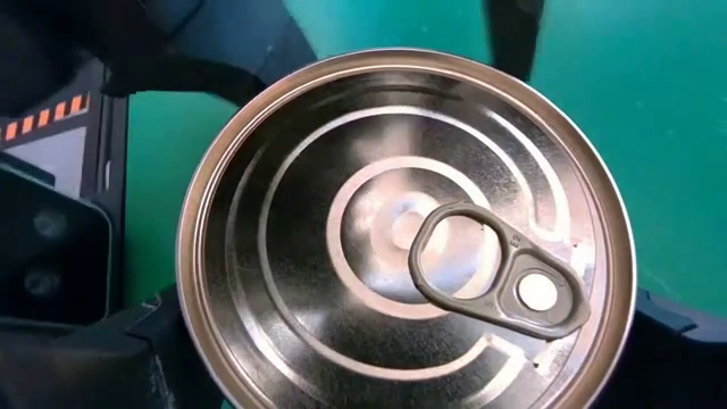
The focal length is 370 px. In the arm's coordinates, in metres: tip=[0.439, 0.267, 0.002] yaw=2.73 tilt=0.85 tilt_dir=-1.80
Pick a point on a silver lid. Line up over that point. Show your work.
Silver lid: at (394, 132)
Spot straight below the gripper: (398, 267)
Offset right in the picture ≈ 0.003 m
Offset up in the picture ≈ 0.022 m
Picture right, in the arm's axes = (cos(yaw), sin(yaw)) = (cos(2.73), sin(2.73)) = (-0.916, 0.400)
Picture up, in the arm's axes = (-sin(yaw), cos(yaw)) = (-0.400, -0.916)
Move = offset right * picture right + offset up * picture up = 0.003 * (-0.916, 0.400) + 0.022 * (-0.400, -0.916) = (-0.012, -0.019) m
Target = tip + move = (0.439, 0.267) + (-0.012, -0.019) = (0.427, 0.248) m
Length of the move = sqrt((-0.012)^2 + (-0.019)^2) = 0.022 m
Already lined up (within 0.02 m)? 0.022 >= 0.02, so no
